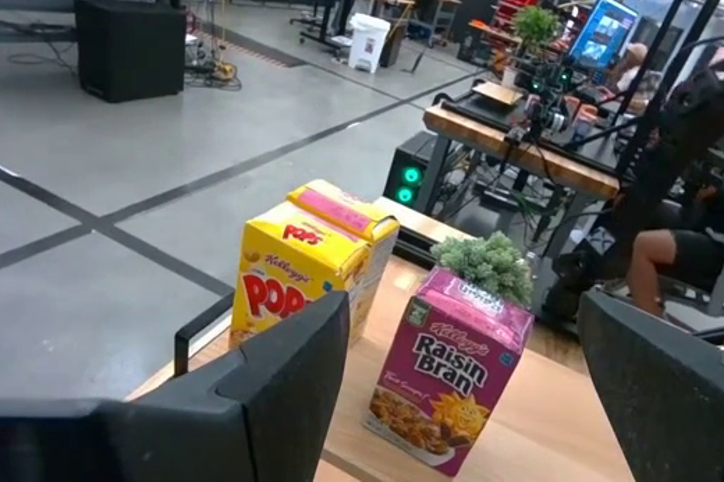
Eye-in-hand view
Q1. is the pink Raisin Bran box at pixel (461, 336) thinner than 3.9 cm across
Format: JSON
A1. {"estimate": false}

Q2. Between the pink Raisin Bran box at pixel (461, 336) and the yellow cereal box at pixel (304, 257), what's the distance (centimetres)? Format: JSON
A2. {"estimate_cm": 10.4}

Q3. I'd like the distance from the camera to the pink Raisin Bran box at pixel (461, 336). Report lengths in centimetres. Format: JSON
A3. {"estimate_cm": 26.0}

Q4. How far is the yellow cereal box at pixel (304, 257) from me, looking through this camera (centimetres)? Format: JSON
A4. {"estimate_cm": 26.9}

